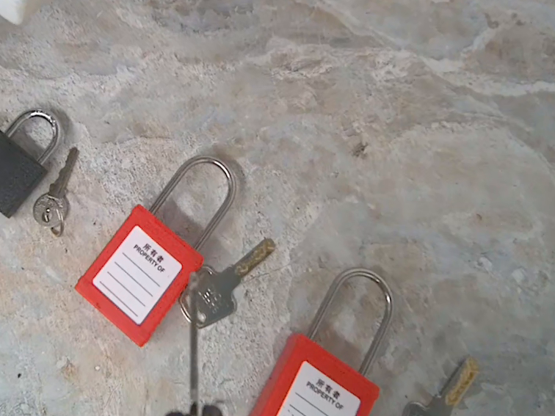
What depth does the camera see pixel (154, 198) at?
About 24.1 cm.
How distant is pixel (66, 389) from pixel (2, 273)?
About 5.9 cm.
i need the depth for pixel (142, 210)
About 21.9 cm.
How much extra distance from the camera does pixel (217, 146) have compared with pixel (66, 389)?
About 3.6 cm.
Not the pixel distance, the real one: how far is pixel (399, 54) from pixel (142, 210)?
About 16.4 cm.
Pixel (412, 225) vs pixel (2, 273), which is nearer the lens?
Pixel (2, 273).
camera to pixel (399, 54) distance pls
About 28.5 cm.
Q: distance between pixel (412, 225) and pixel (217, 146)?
About 10.4 cm.
